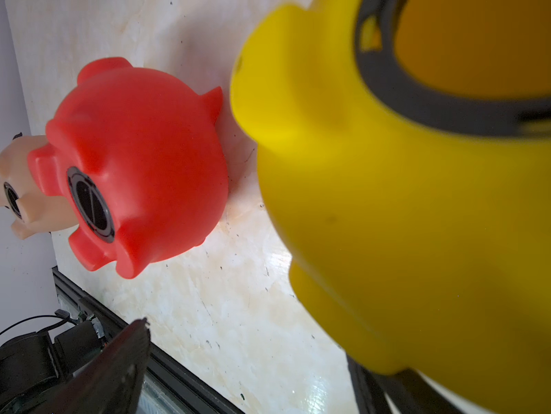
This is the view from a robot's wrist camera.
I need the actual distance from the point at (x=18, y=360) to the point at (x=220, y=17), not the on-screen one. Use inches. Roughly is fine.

18

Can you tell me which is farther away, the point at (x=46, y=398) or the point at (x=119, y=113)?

point at (x=46, y=398)

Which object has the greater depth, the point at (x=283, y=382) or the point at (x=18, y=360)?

point at (x=18, y=360)

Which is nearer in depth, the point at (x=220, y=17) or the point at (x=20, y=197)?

point at (x=220, y=17)

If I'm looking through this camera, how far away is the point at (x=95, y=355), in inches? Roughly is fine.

14

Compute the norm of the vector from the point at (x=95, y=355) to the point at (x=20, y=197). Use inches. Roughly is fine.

11

